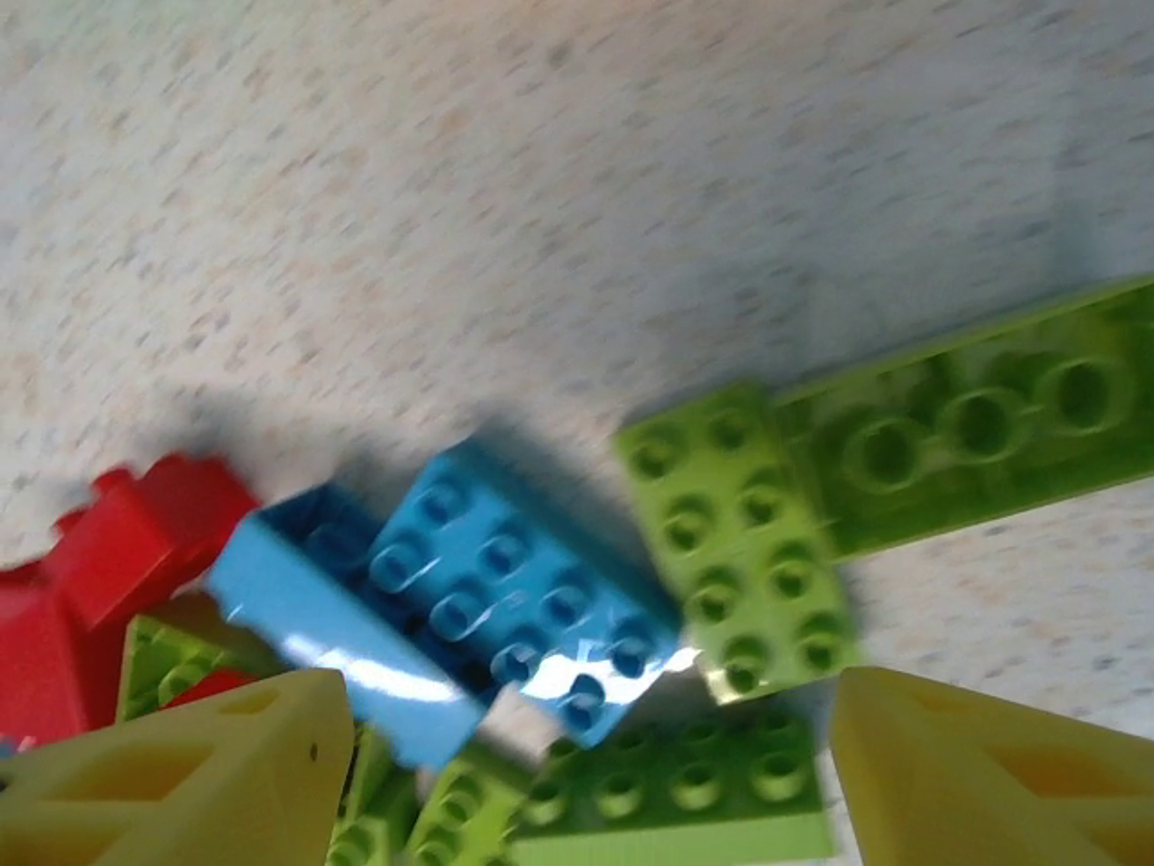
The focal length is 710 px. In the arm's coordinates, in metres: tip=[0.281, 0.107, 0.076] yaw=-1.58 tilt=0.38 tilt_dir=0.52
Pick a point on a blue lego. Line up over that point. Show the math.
Blue lego: pixel (507, 605)
Going straight down, the gripper lands at: (642, 568)
Error right in the image ≈ -0.027 m
Error up in the image ≈ -0.006 m
Image right, in the arm's axes = (cos(yaw), sin(yaw)) = (cos(-1.58), sin(-1.58)) = (-0.009, -1.000)
Image up, in the arm's axes = (-sin(yaw), cos(yaw)) = (1.000, -0.009)
Move = error right × image right + error up × image up = -0.027 × (-0.009, -1.000) + (-0.006) × (1.000, -0.009) = (-0.006, 0.027) m
New position = tip + move = (0.281, 0.107) + (-0.006, 0.027) = (0.275, 0.134) m
Length of the move = √((-0.006)² + 0.027²) = 0.028 m
Lined up before moving (within 0.02 m)? 0.028 ≥ 0.02, so no
